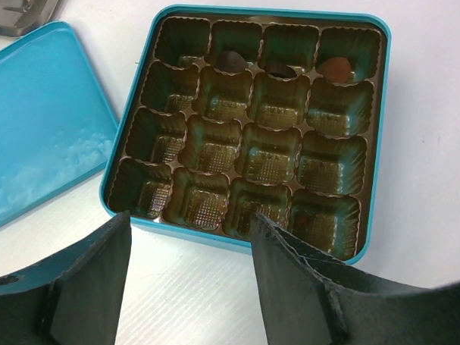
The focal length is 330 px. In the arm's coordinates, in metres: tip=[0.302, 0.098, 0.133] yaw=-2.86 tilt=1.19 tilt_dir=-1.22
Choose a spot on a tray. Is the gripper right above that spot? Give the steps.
Tray: at (245, 142)
Where the gripper would land: (209, 238)
Error right in the picture: about 0.026 m
Error up in the picture: about 0.080 m
Picture right, in the arm's axes = (cos(yaw), sin(yaw)) = (cos(-2.86), sin(-2.86)) = (-0.961, -0.278)
Picture up, in the arm's axes = (-sin(yaw), cos(yaw)) = (0.278, -0.961)
Move = error right * picture right + error up * picture up = 0.026 * (-0.961, -0.278) + 0.080 * (0.278, -0.961) = (-0.003, -0.084) m
Target = tip + move = (0.302, 0.098) + (-0.003, -0.084) = (0.299, 0.014) m
Distance to move = sqrt((-0.003)^2 + (-0.084)^2) = 0.084 m
Lined up (within 0.02 m)? 0.084 >= 0.02, so no
